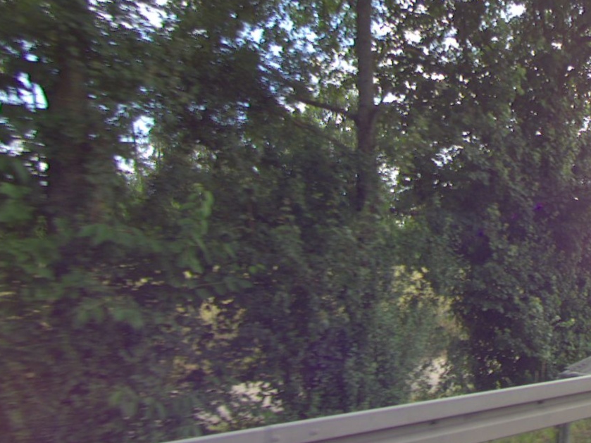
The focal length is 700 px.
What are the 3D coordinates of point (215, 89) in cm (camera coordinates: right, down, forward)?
(-71, -117, 671)

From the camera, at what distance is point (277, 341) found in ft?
20.3

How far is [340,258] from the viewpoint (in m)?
6.10

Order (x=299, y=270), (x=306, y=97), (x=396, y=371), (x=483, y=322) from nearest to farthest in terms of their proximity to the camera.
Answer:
1. (x=299, y=270)
2. (x=306, y=97)
3. (x=483, y=322)
4. (x=396, y=371)

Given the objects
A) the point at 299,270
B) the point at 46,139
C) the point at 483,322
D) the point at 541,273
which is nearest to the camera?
the point at 46,139

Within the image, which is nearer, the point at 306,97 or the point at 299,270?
the point at 299,270

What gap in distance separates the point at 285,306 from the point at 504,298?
10.2 feet

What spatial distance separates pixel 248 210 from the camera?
6.45m

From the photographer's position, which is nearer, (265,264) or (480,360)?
(265,264)

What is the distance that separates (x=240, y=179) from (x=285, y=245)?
0.64 meters

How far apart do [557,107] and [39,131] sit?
5941 mm

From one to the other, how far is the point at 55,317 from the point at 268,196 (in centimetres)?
223

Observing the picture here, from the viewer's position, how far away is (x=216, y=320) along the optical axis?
6.25 m

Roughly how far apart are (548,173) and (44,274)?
17.7 ft

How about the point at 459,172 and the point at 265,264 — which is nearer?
the point at 265,264

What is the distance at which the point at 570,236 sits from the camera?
7.99 m

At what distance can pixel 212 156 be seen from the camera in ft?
22.9

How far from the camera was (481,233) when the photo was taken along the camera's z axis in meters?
7.64

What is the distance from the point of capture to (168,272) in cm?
573

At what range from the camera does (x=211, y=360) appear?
641 cm

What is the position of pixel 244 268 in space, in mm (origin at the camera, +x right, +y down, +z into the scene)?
(-405, 377, 5884)

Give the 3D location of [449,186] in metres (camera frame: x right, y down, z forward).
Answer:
(1.75, -0.39, 7.85)

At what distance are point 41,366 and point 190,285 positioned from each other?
1.16 metres
